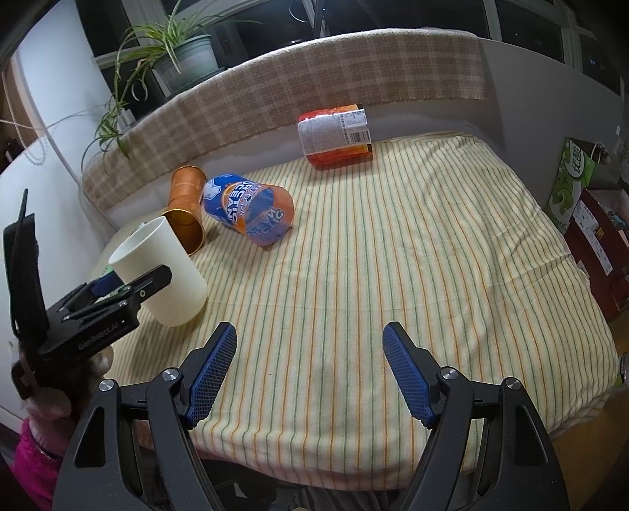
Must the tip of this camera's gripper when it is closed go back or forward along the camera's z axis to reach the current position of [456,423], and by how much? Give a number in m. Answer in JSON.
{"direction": "back", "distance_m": 0.082}

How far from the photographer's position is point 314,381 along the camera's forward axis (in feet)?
0.533

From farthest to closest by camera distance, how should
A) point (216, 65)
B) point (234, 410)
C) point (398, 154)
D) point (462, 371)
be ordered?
point (216, 65) > point (398, 154) > point (234, 410) > point (462, 371)

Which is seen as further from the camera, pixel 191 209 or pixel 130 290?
pixel 191 209

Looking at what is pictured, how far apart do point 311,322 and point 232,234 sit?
172mm

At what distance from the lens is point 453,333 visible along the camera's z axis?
0.149m

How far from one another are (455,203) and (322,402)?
0.231 meters

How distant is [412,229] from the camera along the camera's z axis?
221mm

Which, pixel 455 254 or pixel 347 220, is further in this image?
pixel 347 220

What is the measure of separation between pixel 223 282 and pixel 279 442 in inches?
6.81

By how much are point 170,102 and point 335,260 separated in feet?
1.314

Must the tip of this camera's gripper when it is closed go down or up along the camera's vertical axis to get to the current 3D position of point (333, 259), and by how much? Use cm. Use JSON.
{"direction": "up", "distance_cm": 3.9}

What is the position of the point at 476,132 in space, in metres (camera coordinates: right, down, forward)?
(0.316, -0.245, 0.332)

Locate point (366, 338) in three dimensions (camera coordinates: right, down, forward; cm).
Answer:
(4.2, 5.8, 17.3)

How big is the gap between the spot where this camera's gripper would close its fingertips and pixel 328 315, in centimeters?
6.7

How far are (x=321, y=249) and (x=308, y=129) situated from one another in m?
0.172

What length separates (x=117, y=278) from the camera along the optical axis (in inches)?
7.60

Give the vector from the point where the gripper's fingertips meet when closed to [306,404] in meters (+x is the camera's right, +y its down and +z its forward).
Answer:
(-0.004, 0.066, 0.023)

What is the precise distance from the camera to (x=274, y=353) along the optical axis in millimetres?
185

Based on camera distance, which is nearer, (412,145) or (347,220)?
(347,220)

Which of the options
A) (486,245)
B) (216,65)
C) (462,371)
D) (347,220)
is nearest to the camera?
(462,371)

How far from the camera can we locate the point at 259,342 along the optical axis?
0.195 metres

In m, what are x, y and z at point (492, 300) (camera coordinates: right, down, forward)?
(0.144, 0.031, 0.150)

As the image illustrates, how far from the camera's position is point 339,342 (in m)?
0.177

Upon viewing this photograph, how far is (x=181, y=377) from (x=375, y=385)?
0.420 feet

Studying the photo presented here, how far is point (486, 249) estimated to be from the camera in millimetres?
177

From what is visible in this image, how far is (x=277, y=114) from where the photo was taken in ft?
1.123
